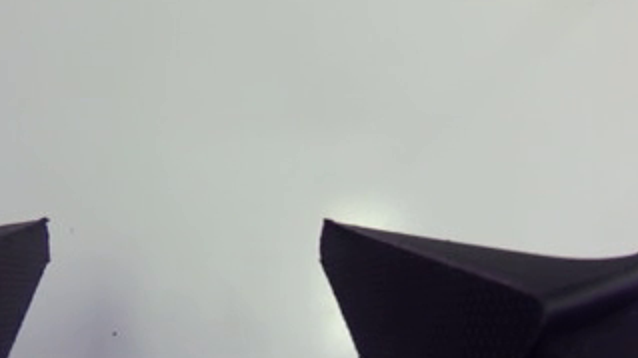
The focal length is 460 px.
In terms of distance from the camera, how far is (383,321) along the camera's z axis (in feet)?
0.312

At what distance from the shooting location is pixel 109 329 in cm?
20.3

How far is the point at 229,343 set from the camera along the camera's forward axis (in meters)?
0.219

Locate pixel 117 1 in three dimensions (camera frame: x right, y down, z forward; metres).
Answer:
(-0.127, -0.115, 0.257)

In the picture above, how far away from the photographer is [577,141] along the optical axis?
1.094 ft

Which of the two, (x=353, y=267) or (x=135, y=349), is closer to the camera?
(x=353, y=267)

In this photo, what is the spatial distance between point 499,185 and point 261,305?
0.175m

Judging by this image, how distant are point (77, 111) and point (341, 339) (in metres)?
0.195

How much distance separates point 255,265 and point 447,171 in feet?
0.442

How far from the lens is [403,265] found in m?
0.088

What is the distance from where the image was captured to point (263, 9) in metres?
0.285

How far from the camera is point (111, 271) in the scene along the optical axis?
21.2cm

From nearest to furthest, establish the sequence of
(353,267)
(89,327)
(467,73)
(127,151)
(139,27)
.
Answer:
(353,267) < (89,327) < (127,151) < (139,27) < (467,73)

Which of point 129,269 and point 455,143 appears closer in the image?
point 129,269

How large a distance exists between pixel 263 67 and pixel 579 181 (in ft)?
0.854

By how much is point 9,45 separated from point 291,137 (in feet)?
0.613

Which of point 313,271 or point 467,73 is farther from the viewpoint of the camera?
point 467,73

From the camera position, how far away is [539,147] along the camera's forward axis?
0.318 m

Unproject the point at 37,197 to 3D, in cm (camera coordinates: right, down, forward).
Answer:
(-14.8, 1.3, 20.9)

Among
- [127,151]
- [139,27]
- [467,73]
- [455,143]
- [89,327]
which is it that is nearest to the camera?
[89,327]

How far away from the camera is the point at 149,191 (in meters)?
0.229

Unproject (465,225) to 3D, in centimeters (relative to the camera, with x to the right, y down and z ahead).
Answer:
(9.4, 3.0, 27.9)

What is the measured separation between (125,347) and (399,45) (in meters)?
0.254
